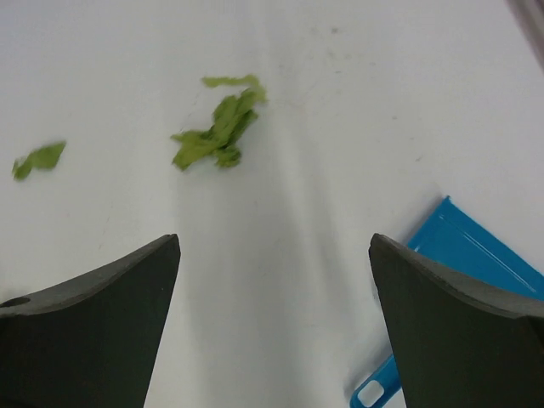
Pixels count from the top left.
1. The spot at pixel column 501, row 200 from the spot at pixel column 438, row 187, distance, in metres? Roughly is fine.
0.05 metres
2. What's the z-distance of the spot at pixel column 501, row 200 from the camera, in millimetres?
280 millimetres
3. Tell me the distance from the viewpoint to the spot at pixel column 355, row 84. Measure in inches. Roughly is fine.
13 inches
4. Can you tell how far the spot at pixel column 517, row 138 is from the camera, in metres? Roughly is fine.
0.29 metres
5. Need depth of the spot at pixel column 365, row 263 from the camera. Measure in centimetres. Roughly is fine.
29 centimetres
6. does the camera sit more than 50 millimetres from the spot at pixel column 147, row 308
Yes
